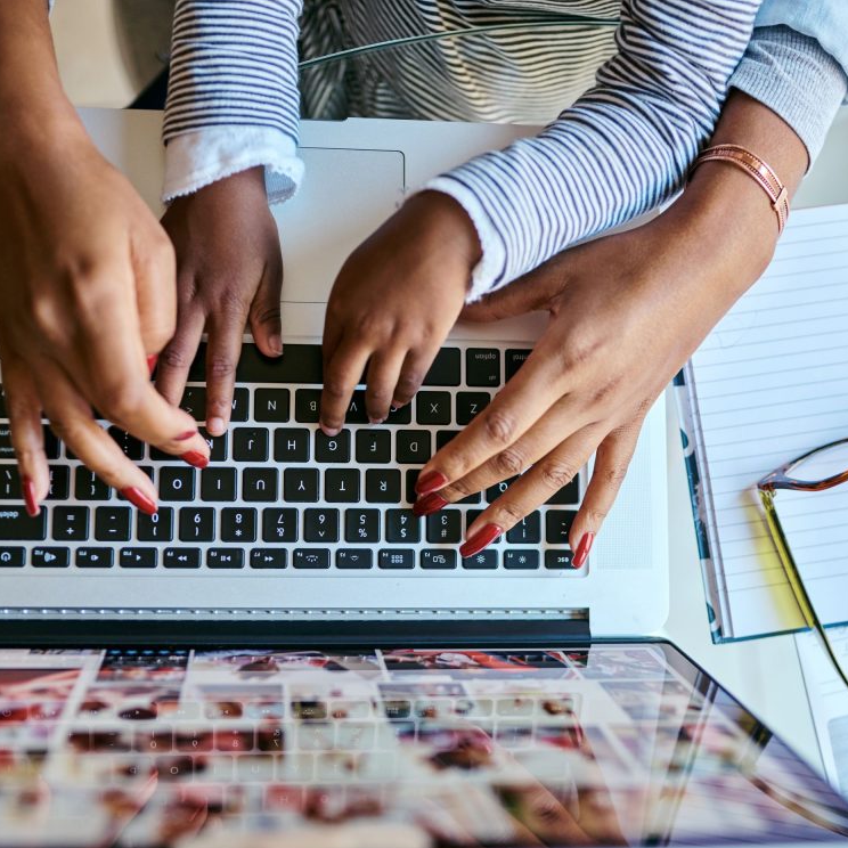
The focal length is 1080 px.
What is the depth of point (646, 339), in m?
0.478
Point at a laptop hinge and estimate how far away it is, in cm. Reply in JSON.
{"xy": [275, 625], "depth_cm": 48.9}
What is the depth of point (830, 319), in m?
0.575
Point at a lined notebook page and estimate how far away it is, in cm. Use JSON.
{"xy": [826, 389], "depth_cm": 57.2}
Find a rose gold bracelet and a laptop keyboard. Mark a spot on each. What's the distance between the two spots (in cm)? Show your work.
Rose gold bracelet: pixel (752, 172), depth ≈ 48.6 cm
Laptop keyboard: pixel (279, 483), depth ≈ 49.4 cm
Gap in the image plane ≈ 25.6 cm
Depth gap = 49.4 - 48.6 = 0.8 cm
Straight-line distance = sqrt(gap in the image plane^2 + depth gap^2) = sqrt(25.6^2 + 0.8^2) = 25.6 cm
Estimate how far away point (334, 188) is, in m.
0.520
